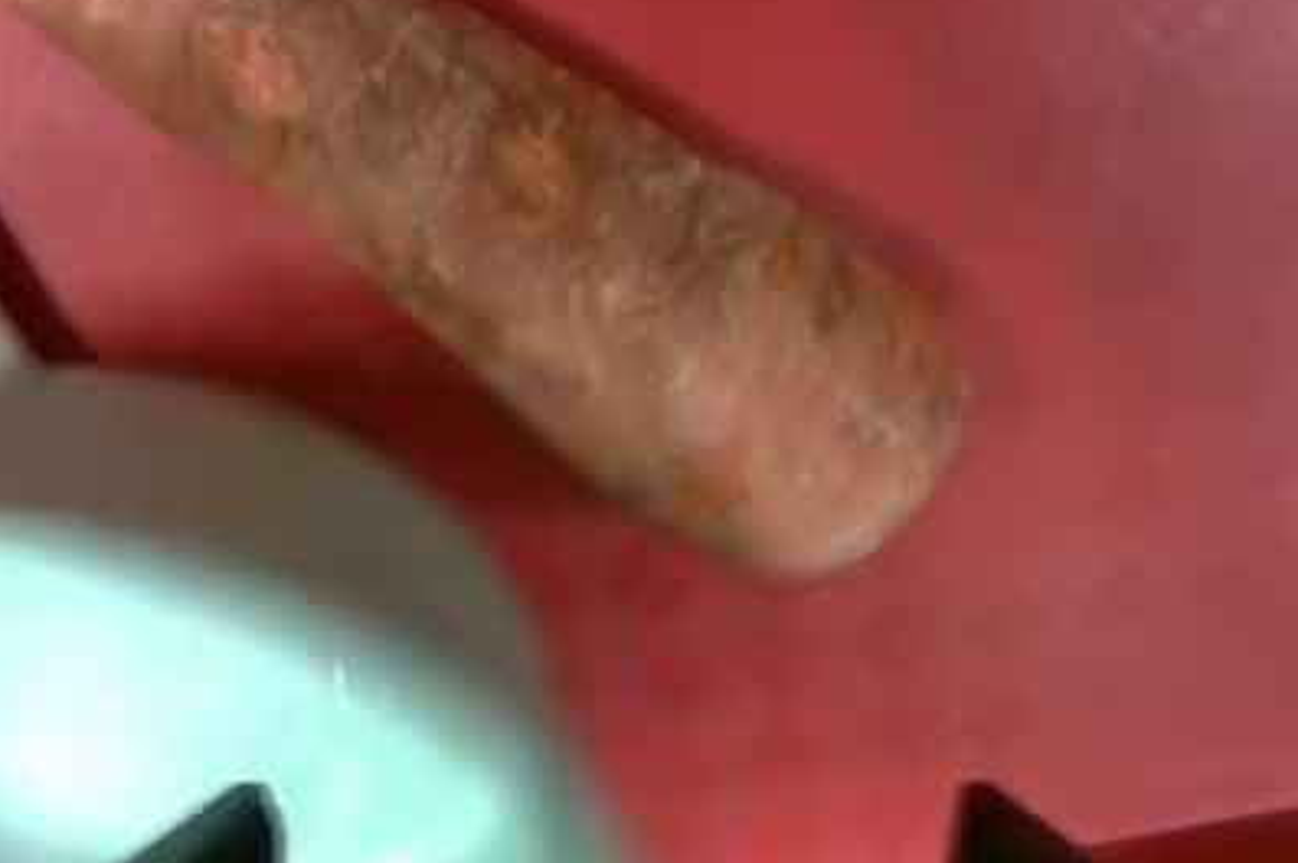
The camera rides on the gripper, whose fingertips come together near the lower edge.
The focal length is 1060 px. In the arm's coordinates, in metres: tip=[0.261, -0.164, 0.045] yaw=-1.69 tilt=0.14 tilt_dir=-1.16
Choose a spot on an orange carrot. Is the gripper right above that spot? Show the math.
Orange carrot: pixel (524, 201)
Where the gripper would land: (567, 560)
Offset right in the image ≈ -0.005 m
Offset up in the image ≈ 0.053 m
Image right, in the arm's axes = (cos(yaw), sin(yaw)) = (cos(-1.69), sin(-1.69)) = (-0.119, -0.993)
Image up, in the arm's axes = (-sin(yaw), cos(yaw)) = (0.993, -0.119)
Move = offset right × image right + offset up × image up = -0.005 × (-0.119, -0.993) + 0.053 × (0.993, -0.119) = (0.053, -0.001) m
New position = tip + move = (0.261, -0.164) + (0.053, -0.001) = (0.314, -0.165) m
Length of the move = √(0.053² + (-0.001)²) = 0.053 m
Lined up (within 0.02 m)? 0.053 ≥ 0.02, so no
